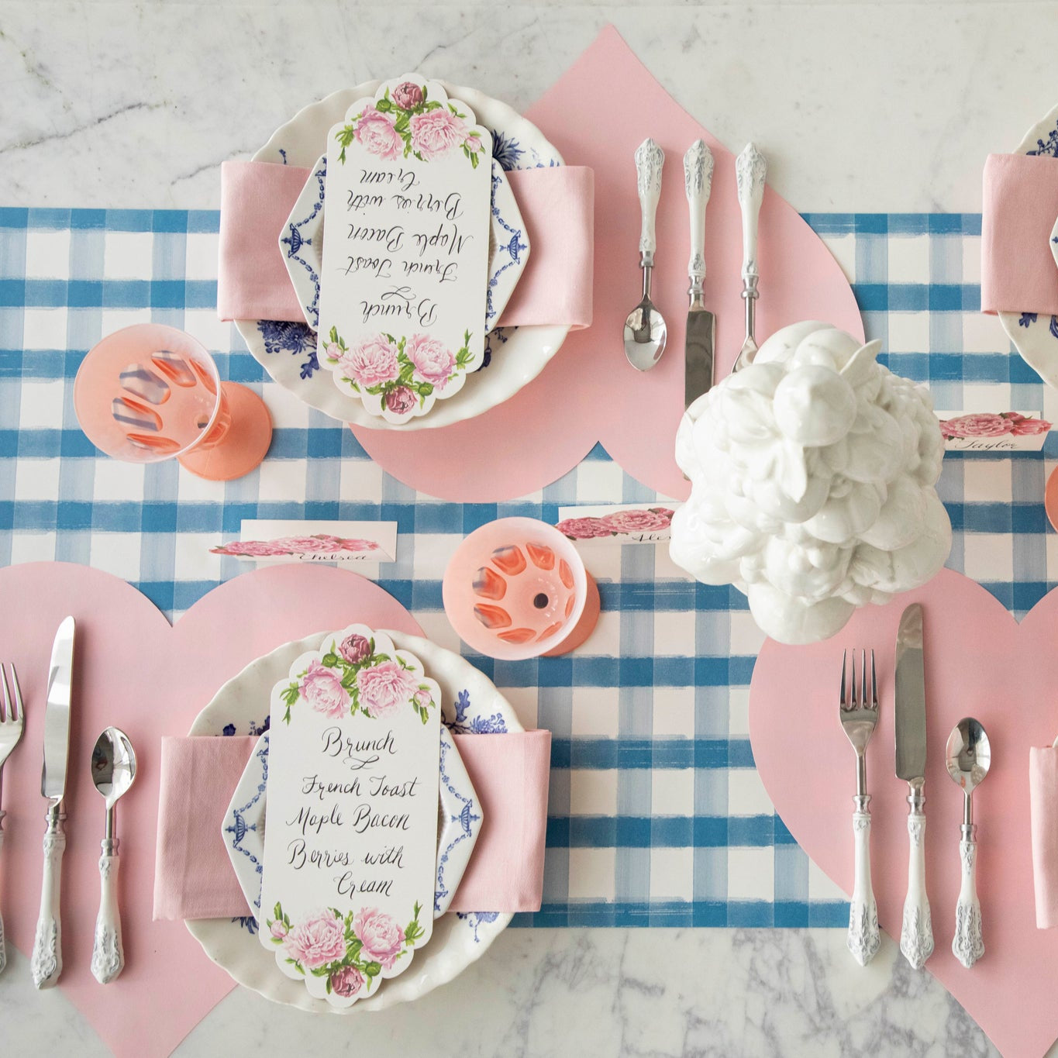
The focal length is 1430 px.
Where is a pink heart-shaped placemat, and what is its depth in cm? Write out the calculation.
Position in the image: (594, 351)
Edge pixels: (497, 499), (721, 101)
Size in pixels = √((721 − 497)² + (499 − 101)²) = 457 px
Physical size ≈ 32.9 cm
Depth = focal length × physical size / size in pixels = 1430 × 32.9 / 457 = 102.9 cm
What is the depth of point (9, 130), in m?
1.057
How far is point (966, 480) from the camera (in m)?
1.021
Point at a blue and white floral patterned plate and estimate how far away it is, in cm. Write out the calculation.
Position in the image: (451, 927)
Edge pixels: (330, 1012), (387, 632)
Size in pixels = √((387 − 330)² + (1012 − 632)²) = 384 px
Physical size ≈ 26.5 cm
Depth = focal length × physical size / size in pixels = 1430 × 26.5 / 384 = 98.7 cm
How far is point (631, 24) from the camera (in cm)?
104.3
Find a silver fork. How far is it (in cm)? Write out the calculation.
Position in the image: (861, 816)
Edge pixels: (861, 651), (863, 964)
Size in pixels = √((863 − 861)² + (964 − 651)²) = 313 px
Physical size ≈ 21.6 cm
Depth = focal length × physical size / size in pixels = 1430 × 21.6 / 313 = 98.7 cm
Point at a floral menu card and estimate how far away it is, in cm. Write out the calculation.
Position in the image: (351, 815)
Edge pixels: (339, 1005), (361, 625)
Size in pixels = √((361 − 339)² + (1005 − 625)²) = 381 px
Physical size ≈ 26.2 cm
Depth = focal length × physical size / size in pixels = 1430 × 26.2 / 381 = 98.3 cm
